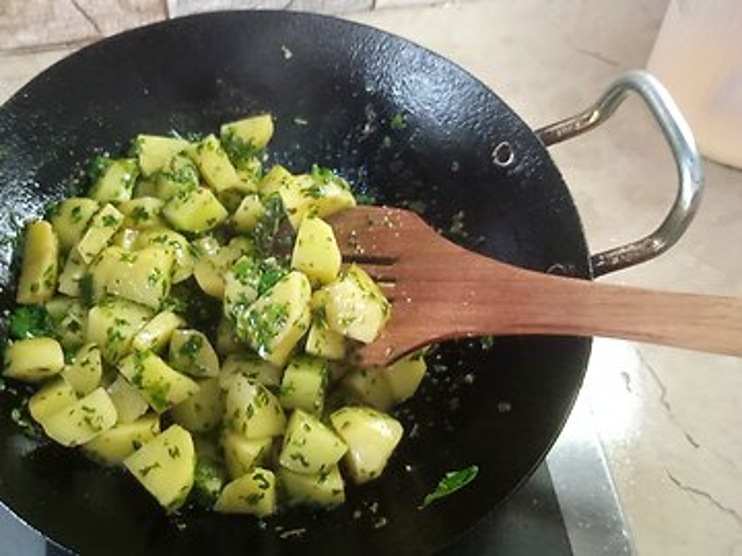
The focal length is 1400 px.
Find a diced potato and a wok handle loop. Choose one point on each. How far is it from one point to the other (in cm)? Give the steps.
Diced potato: at (277, 318), depth ~ 60.2 cm
Wok handle loop: at (672, 141), depth ~ 60.6 cm
Difference across the image ~ 18.8 cm
Depth difference = 60.6 - 60.2 = 0.4 cm
Total distance = sqrt(difference across the image**2 + depth difference**2) = sqrt(18.8**2 + 0.4**2) = 18.8 cm
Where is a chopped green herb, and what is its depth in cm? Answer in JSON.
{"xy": [450, 484], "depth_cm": 59.0}
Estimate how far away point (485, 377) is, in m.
0.64
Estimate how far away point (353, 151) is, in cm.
71.6
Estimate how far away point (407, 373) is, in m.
0.64
